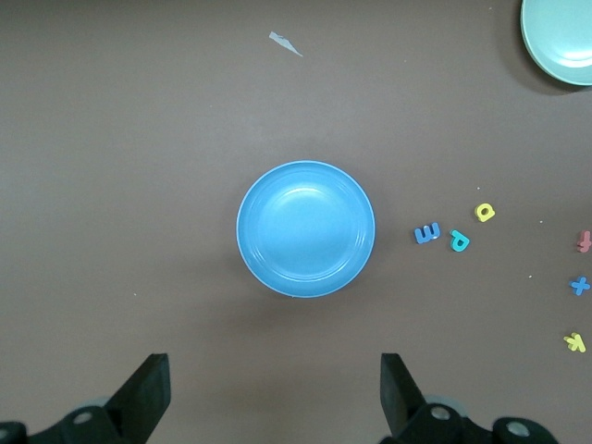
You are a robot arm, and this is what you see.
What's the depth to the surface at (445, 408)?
10.5cm.
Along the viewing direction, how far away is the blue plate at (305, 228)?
52.9cm.
